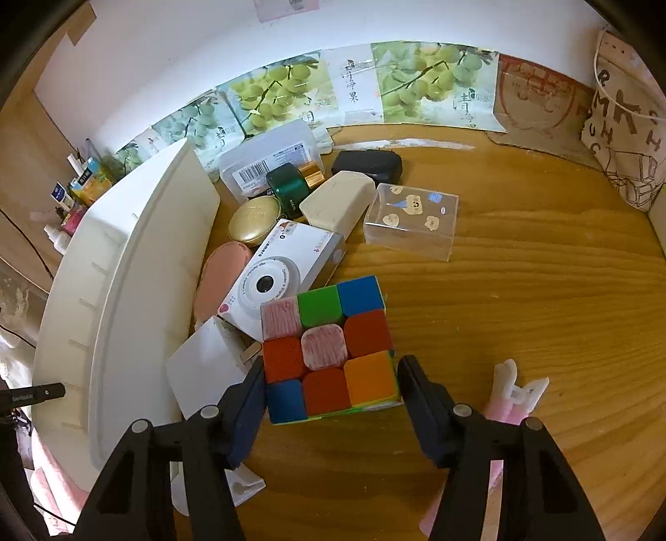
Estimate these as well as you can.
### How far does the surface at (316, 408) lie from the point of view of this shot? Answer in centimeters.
It's about 9.5 cm away.

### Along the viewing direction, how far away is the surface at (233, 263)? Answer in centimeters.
About 18.9 cm.

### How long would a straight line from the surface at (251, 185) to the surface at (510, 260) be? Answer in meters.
I get 0.226 m.

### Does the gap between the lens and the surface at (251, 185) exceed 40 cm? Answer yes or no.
no

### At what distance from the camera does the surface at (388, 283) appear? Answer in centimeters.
It's about 17.1 cm away.

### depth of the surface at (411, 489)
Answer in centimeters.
11.1 cm from the camera.

